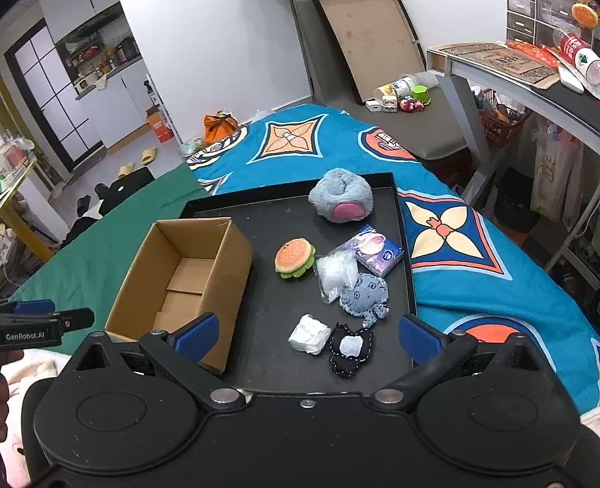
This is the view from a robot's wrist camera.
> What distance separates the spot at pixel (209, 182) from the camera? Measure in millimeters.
about 627 millimeters
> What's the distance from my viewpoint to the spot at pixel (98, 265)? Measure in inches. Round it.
about 22 inches
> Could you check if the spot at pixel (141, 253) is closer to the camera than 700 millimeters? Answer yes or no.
yes
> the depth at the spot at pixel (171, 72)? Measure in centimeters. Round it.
about 119 centimeters
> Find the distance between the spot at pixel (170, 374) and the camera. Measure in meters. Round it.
about 0.06 meters
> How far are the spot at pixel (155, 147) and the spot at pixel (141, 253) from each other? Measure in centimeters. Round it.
about 196 centimeters
